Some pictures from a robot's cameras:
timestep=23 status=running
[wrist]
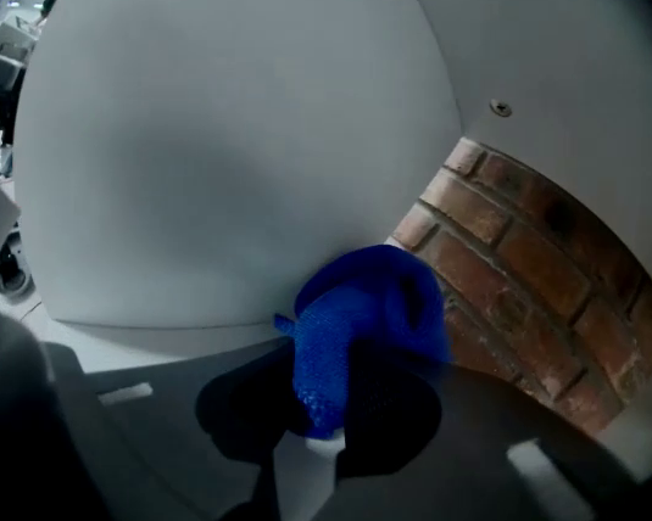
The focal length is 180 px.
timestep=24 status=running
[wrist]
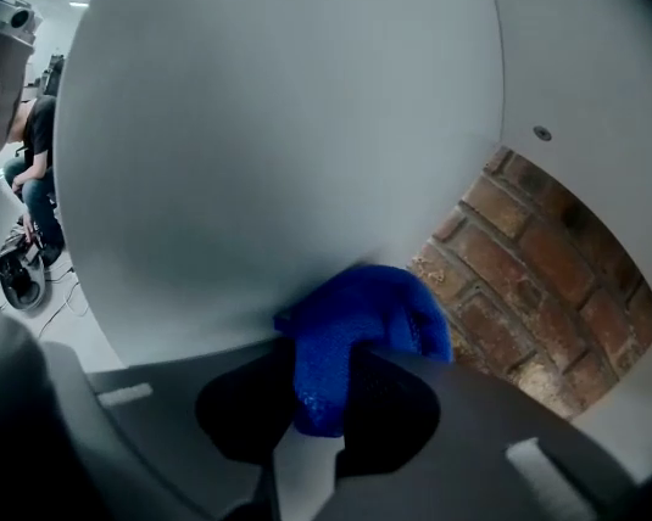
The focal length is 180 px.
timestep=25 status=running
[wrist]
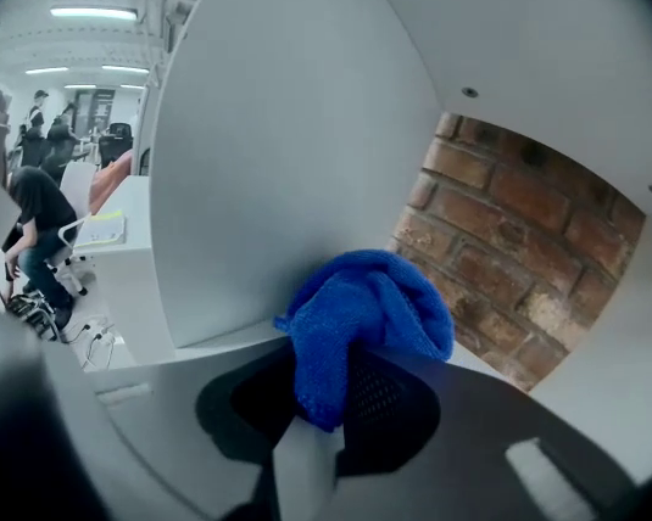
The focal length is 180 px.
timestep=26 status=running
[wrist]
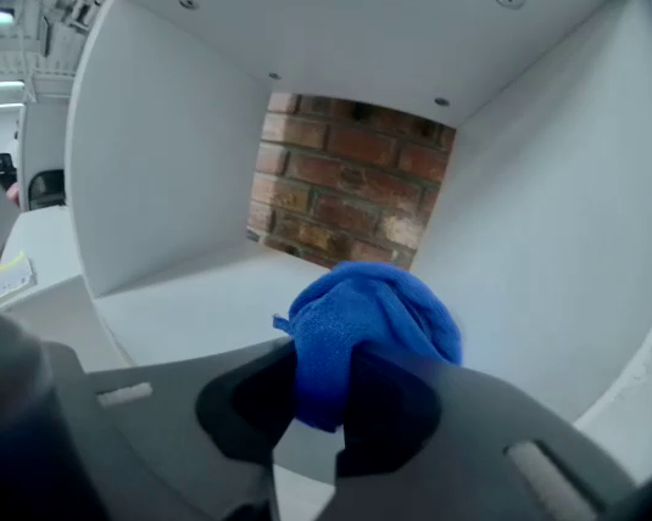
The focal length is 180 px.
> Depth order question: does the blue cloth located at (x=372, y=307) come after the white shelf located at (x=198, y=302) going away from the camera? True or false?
False
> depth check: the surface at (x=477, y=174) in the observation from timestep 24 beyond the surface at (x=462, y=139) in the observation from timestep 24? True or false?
True
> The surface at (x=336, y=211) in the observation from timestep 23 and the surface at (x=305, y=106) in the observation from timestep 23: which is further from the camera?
surface at (x=336, y=211) in the observation from timestep 23
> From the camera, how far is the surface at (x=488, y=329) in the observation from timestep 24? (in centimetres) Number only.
19
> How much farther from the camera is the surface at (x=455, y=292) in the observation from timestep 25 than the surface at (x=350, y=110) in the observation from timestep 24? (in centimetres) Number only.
21
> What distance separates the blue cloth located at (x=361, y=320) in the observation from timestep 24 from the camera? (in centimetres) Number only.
9
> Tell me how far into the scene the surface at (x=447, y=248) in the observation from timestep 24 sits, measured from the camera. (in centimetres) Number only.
23
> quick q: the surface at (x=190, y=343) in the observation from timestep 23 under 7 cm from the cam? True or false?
False
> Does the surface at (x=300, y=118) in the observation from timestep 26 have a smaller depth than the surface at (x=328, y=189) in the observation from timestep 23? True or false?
False
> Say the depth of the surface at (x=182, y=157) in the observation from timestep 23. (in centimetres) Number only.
5
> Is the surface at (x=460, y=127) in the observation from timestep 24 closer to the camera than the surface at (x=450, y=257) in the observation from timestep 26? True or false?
True
